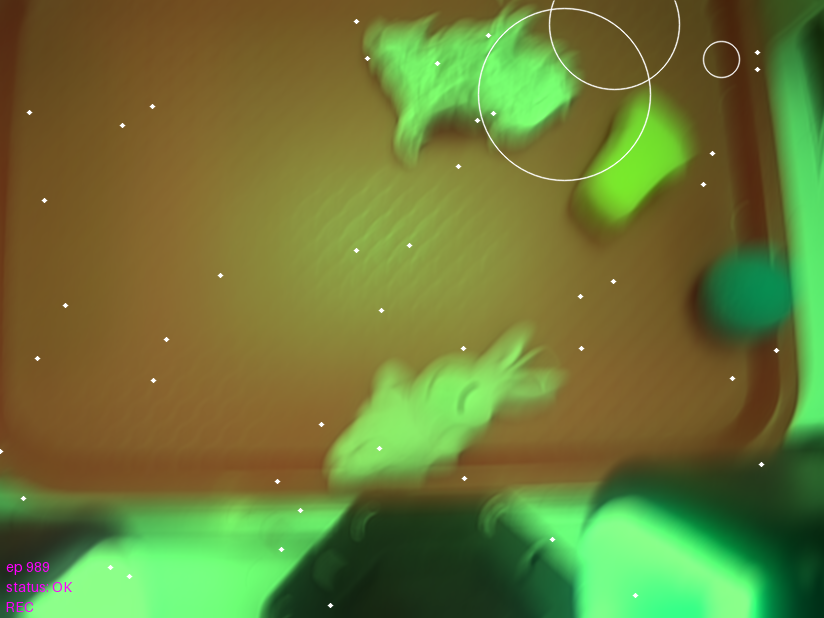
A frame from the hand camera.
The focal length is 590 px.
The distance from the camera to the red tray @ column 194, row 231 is 0.283 m.
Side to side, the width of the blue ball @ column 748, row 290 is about 0.039 m.
